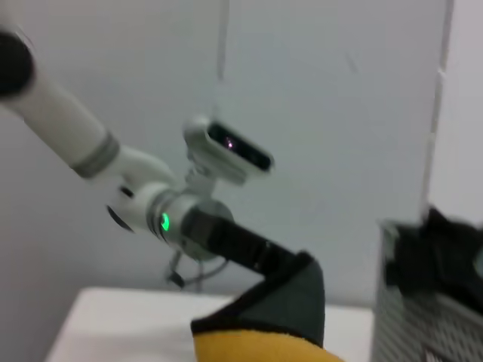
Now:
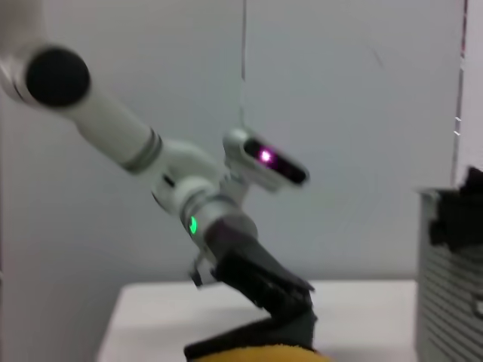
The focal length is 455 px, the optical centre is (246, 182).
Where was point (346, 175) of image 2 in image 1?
[315, 190]
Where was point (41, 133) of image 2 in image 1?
[5, 115]
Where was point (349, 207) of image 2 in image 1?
[315, 222]
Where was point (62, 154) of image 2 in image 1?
[25, 139]
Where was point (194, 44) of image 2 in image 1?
[174, 41]
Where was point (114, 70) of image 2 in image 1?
[88, 59]
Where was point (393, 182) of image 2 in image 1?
[361, 201]
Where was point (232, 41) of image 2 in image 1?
[213, 43]
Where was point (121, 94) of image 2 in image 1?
[93, 84]
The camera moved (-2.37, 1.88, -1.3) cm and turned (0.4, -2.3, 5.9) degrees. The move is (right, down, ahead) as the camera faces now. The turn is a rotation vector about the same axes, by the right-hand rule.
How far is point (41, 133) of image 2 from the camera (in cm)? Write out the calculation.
Same point in image 1: (5, 115)
Lens distortion: small
Without the rotation = (5, 115) rotated by (-0.4, 2.3, -5.9) degrees = (23, 143)
Parallax in x = 23 - 41 = -18 px
Pixels from centre = 23 - 246 = -223 px
Depth = (focal length * move right - pixels from centre * move ahead) / parallax = (455 * (-2.37) - (-223) * (-1.3)) / (-18) = (-1078.35 - 289.9) / (-18) = -1368.25 / (-18) = 76.0 cm
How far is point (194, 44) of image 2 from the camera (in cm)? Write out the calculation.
Same point in image 1: (174, 41)
Lens distortion: small
Without the rotation = (174, 41) rotated by (-0.4, 2.3, -5.9) degrees = (179, 52)
Parallax in x = 179 - 194 = -15 px
Pixels from centre = 179 - 246 = -67 px
Depth = (focal length * move right - pixels from centre * move ahead) / parallax = (455 * (-2.37) - (-67) * (-1.3)) / (-15) = (-1078.35 - 87.1) / (-15) = -1165.45 / (-15) = 77.7 cm
